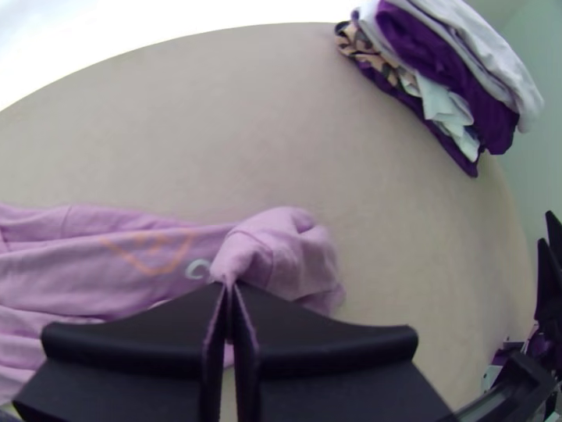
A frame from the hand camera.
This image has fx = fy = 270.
distance from camera to pixel 324,176 in meters? Tell me briefly. Answer: Depth: 0.284 m.
Estimate the distance between the camera and the t-shirt at pixel 59,266. In meters, please. Tell me briefly. Answer: About 0.163 m.
How much distance separates the camera from pixel 65,252 in meters? Answer in a sentence. Answer: It's 0.165 m away.
Roughly how far is pixel 136,297 from the t-shirt at pixel 59,266 in the actual scene in meters? Answer in a sentence. Answer: I get 0.074 m.
Check whether pixel 136,297 lies at a greater depth than pixel 339,236. Answer: No.
From where this photo was taken, how far away is pixel 188,76 in meters? Tell me briefly. Answer: 0.277 m, roughly.
Now find how far pixel 324,176 is from pixel 168,37. In meters, please. Tell me briefly. Answer: Roughly 0.281 m in a straight line.
